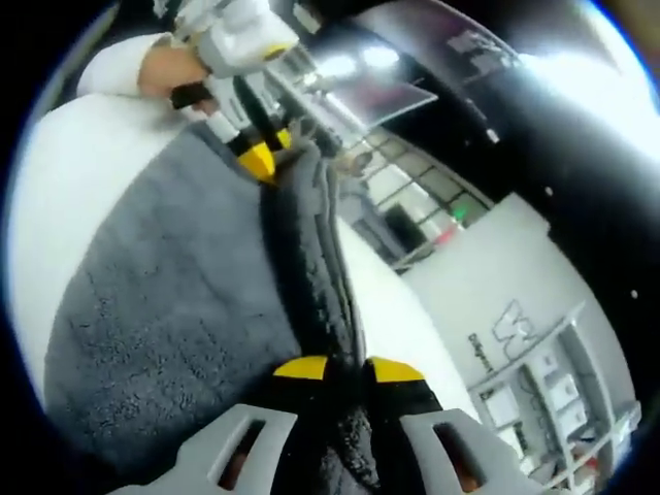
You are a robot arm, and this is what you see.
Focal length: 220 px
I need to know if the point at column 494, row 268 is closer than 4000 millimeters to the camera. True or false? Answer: true
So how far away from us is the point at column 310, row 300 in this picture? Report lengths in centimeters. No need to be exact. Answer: Close to 13 centimeters.
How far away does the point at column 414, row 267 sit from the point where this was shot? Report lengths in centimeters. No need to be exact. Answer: Its depth is about 278 centimeters.
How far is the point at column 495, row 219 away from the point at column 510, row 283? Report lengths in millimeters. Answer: Somewhere around 865 millimeters.
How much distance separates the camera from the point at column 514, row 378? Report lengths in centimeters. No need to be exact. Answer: I'd say 154 centimeters.
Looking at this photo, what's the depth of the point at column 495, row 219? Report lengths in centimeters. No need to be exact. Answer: That's 236 centimeters.
